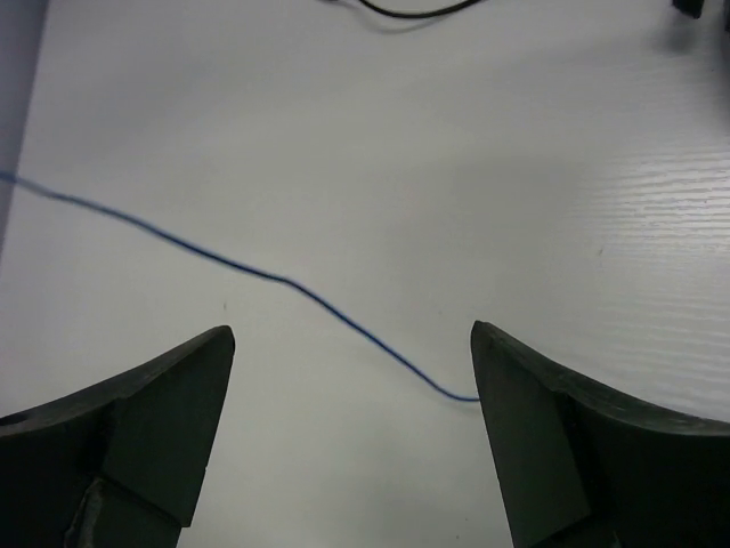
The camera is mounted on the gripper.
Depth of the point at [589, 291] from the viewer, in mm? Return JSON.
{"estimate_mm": 204}

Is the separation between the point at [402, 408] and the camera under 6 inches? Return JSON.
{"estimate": false}

